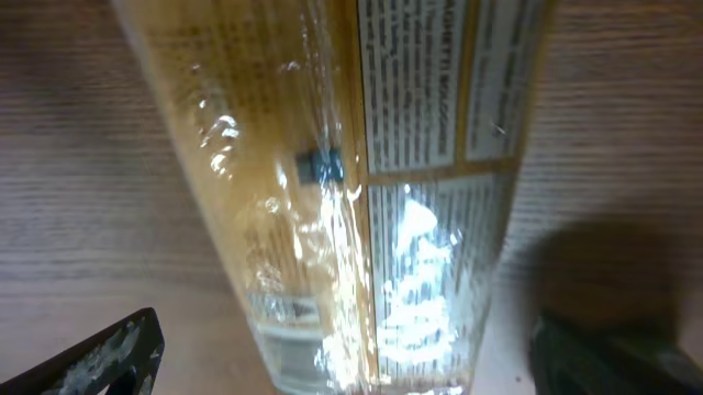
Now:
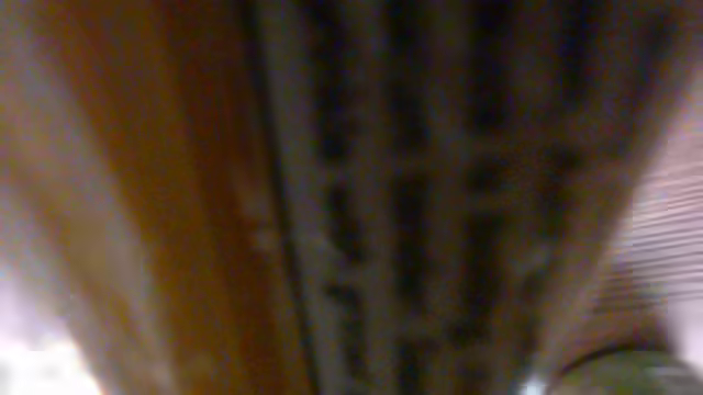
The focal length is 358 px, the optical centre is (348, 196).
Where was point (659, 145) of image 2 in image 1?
out of view
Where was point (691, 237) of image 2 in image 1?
out of view
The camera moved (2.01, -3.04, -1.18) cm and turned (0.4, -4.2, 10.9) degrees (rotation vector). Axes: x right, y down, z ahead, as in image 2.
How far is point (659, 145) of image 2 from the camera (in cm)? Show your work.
Same point in image 1: out of view, so can't triangulate
Depth ≈ 10.3 cm
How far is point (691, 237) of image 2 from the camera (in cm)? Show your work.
Same point in image 1: out of view, so can't triangulate
Depth ≈ 12.7 cm
